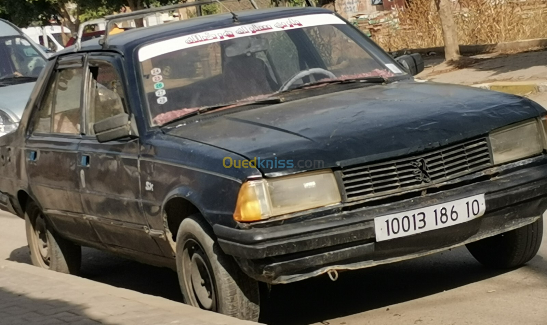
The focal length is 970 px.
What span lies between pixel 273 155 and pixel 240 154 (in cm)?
18

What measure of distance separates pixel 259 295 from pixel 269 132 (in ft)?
2.75

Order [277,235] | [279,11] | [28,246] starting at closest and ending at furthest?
[277,235] → [279,11] → [28,246]

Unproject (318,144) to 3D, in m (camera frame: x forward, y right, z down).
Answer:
(4.72, 0.22, -0.09)

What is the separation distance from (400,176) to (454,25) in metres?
15.8

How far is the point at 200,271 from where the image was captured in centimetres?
513

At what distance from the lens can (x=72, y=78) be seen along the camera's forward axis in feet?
22.1

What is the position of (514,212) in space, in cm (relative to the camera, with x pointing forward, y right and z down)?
(509, 126, 26)

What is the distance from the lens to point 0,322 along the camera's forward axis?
5.48 metres

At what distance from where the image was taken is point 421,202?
476cm

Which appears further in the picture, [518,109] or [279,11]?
[279,11]

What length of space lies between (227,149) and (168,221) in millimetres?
701

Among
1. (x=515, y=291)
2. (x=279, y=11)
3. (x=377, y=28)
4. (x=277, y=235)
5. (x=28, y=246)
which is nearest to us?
(x=277, y=235)

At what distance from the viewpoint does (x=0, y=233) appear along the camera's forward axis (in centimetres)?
1019

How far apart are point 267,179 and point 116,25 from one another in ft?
13.7

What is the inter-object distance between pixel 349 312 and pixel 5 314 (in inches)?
79.9

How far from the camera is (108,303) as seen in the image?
18.2ft

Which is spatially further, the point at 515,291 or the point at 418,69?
the point at 418,69

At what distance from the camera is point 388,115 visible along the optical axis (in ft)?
16.6

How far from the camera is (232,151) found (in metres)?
4.80

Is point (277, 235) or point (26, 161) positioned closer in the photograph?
point (277, 235)

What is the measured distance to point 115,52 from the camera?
604 centimetres

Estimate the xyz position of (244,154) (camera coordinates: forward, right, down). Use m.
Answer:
(4.70, -0.14, -0.04)
